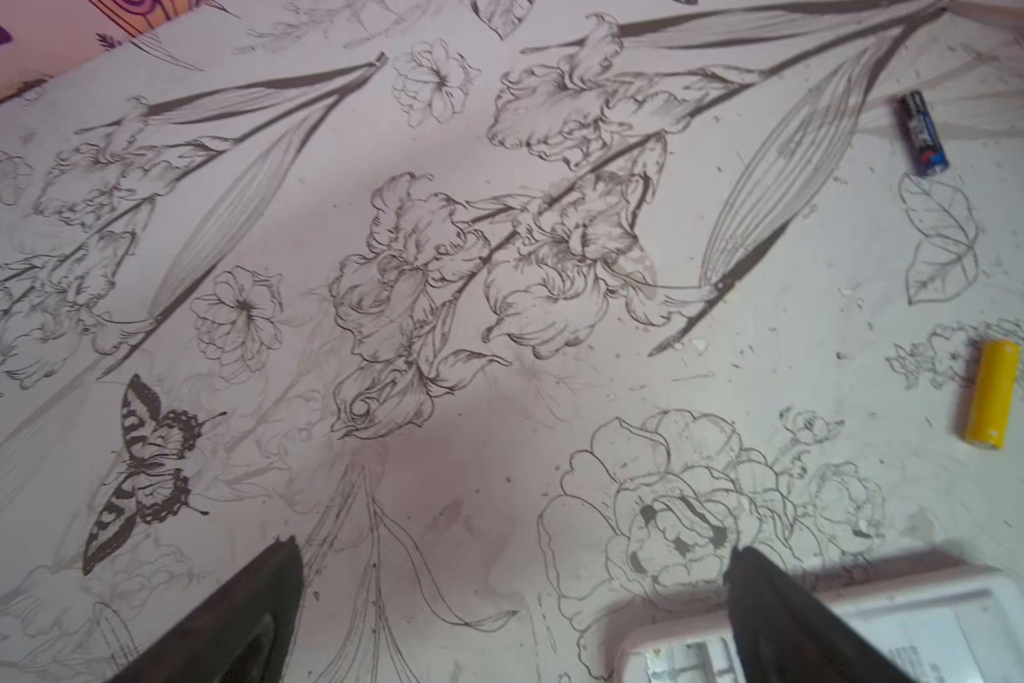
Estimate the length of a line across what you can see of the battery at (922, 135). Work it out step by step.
Real size ~ 4.3 cm
Edges: (908, 92), (935, 174)
Size in the image = sqrt((935 - 908)**2 + (174 - 92)**2) = 86 px
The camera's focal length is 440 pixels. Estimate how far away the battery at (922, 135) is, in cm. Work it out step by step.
Distance = focal length * real size / size in the image = 440 * 4.3 / 86 = 22.0 cm
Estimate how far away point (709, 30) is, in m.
0.261
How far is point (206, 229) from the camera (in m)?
0.268
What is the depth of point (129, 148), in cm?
29.7
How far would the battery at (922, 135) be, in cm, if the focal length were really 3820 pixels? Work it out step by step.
Distance = focal length * real size / size in the image = 3820 * 4.3 / 86 = 191.0 cm
